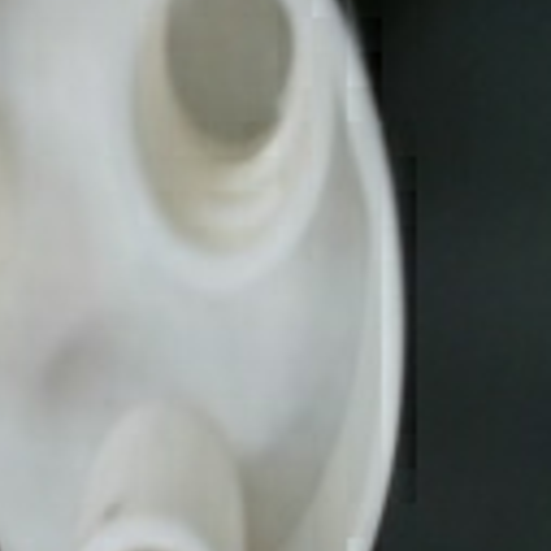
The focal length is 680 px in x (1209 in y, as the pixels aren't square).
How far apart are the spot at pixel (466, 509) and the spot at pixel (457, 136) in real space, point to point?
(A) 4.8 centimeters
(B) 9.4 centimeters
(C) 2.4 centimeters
A
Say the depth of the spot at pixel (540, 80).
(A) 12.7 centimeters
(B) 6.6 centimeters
A
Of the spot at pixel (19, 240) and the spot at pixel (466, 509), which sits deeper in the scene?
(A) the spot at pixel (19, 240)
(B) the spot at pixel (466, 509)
B
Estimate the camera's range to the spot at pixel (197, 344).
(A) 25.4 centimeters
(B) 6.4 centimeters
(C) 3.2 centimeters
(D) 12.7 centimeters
D
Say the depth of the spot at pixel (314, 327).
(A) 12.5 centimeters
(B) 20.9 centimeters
A
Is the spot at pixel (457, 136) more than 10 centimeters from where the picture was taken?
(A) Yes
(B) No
A
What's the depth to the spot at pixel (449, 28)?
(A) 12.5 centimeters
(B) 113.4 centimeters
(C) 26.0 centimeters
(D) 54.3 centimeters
A
